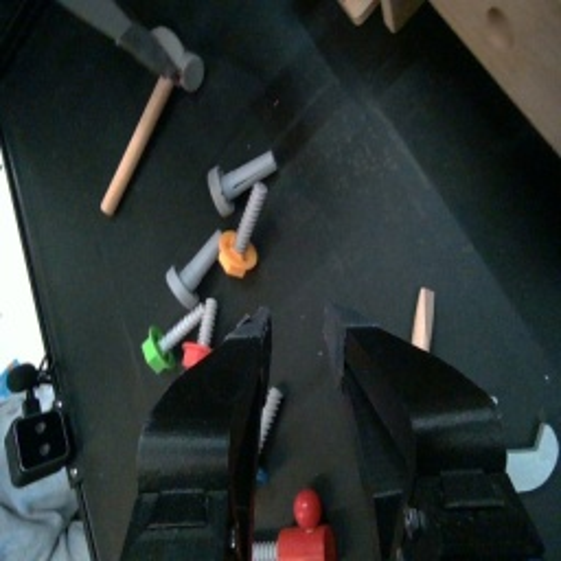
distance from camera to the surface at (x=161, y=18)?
Depth: 372 mm.
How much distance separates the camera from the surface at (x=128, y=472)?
Somewhere near 322 mm.
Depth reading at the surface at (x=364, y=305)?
The depth is 248 mm.
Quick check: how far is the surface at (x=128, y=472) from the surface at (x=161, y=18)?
roughly 354 mm
